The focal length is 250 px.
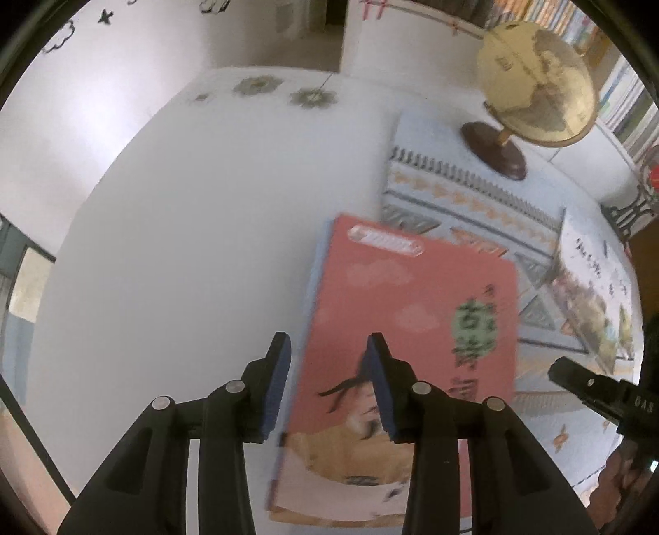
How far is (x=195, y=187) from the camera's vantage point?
252 millimetres

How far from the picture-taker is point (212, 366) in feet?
0.61

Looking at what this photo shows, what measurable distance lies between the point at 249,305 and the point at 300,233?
83 millimetres

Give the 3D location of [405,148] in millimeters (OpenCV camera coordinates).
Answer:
(104, -166, 295)

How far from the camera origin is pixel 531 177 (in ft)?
1.05

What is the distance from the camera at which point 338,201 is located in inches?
10.01

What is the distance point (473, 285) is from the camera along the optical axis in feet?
0.57

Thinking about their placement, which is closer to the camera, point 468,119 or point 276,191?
point 276,191

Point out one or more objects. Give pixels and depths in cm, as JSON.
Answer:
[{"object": "white table", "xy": [206, 247], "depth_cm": 22.5}]

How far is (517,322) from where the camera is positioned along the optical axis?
0.17 meters

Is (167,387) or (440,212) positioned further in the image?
(440,212)

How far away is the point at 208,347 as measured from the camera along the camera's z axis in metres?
0.19

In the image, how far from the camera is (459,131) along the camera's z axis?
33.4cm

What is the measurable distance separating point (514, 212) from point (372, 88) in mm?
318

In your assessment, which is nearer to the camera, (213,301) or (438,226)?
(213,301)

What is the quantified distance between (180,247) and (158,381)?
0.432 ft

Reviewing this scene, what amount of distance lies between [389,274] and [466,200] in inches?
7.43

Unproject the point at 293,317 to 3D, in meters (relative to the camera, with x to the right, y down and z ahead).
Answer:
(-0.028, 0.036, 0.208)
